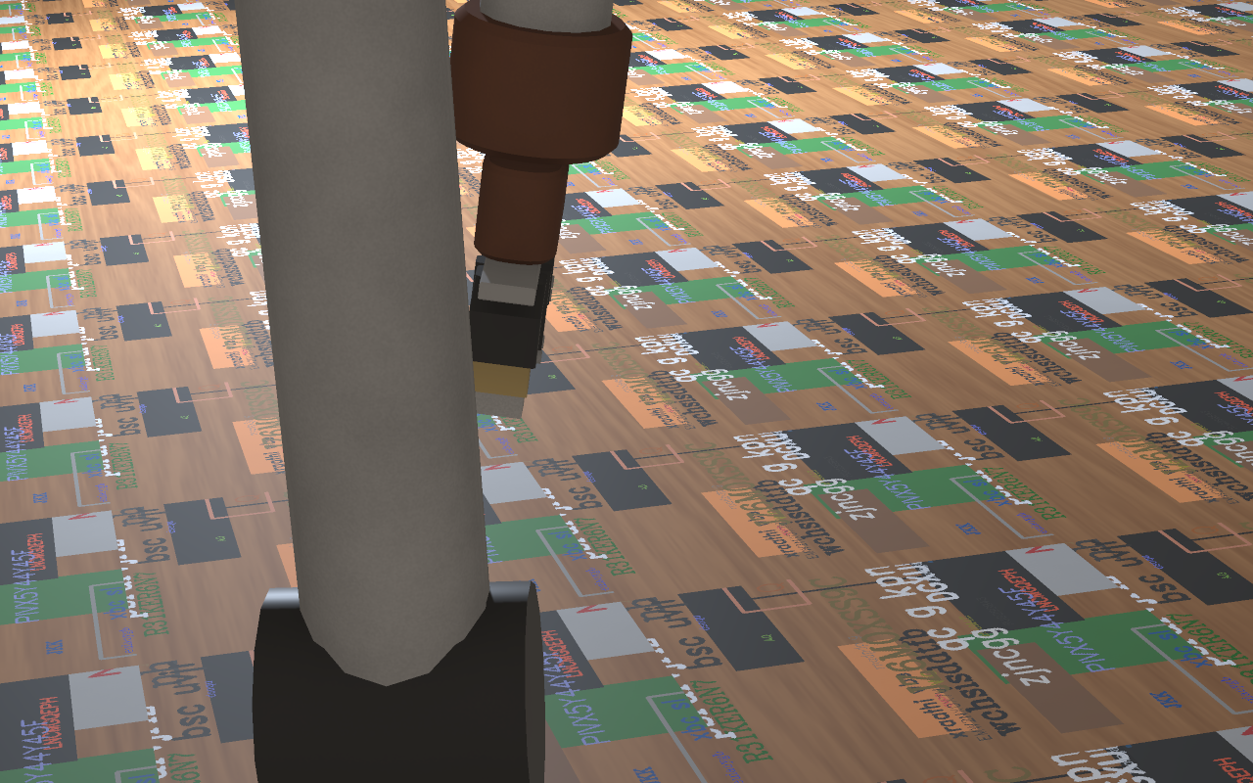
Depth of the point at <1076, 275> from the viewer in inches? 59.7
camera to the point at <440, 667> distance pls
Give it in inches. 22.9
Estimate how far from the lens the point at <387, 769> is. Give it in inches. 23.0
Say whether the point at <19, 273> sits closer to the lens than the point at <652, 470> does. no
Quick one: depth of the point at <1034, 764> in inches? 34.5
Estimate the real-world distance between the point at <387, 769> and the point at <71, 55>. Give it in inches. 80.2
